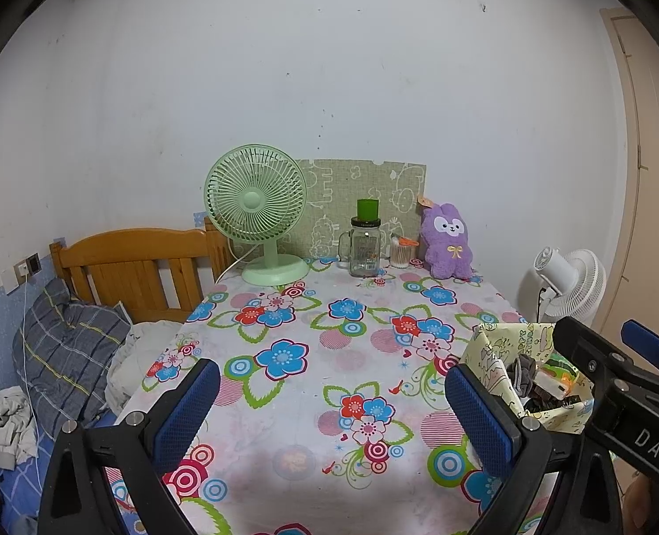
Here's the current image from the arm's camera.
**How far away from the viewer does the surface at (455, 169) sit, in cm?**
Approx. 69.7cm.

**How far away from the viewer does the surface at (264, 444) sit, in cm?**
Approx. 25.4cm.

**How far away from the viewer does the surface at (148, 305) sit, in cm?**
Approx. 83.1cm.

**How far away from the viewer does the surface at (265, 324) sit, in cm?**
Approx. 48.3cm.

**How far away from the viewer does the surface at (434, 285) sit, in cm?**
Approx. 62.2cm.

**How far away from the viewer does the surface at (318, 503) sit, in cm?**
Approx. 18.7cm.

